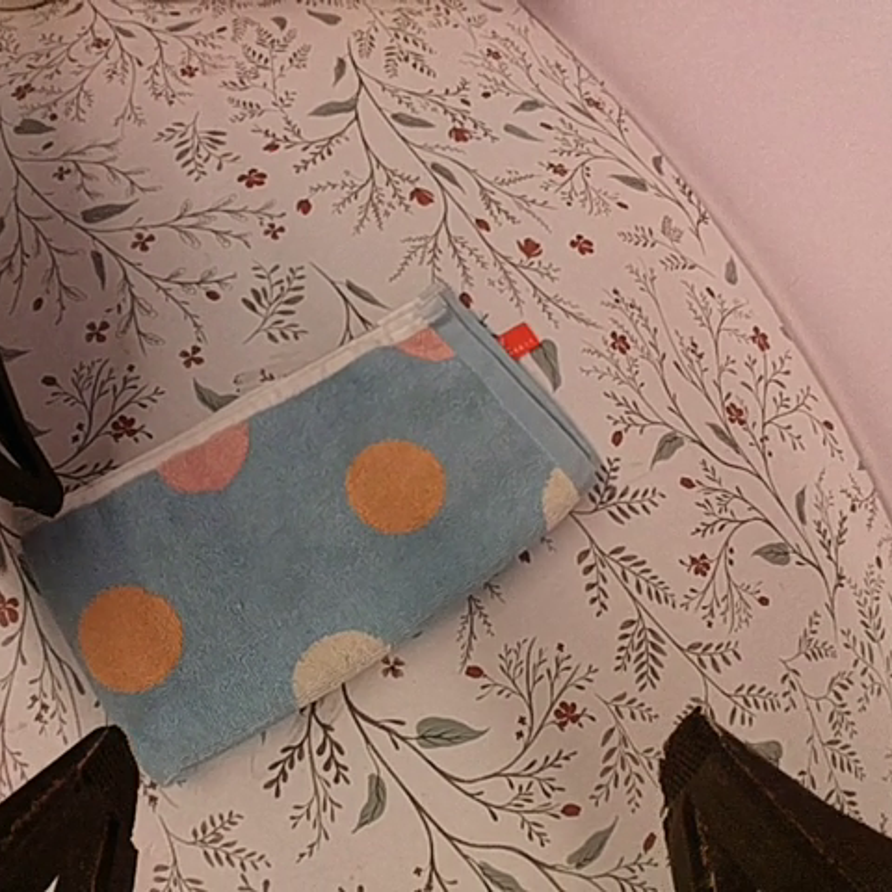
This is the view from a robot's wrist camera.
The red tag, the blue towel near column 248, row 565: which is nearer to the fingertips?
Answer:
The blue towel
